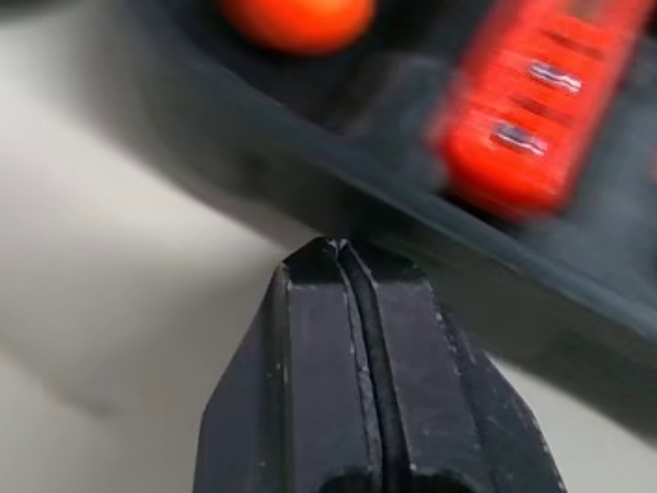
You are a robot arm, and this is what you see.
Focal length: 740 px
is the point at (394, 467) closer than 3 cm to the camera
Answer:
no
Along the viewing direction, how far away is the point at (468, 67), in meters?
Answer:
0.111 m
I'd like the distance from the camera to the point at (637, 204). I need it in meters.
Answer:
0.109 m
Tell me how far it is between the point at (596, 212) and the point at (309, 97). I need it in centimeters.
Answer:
4.5 cm
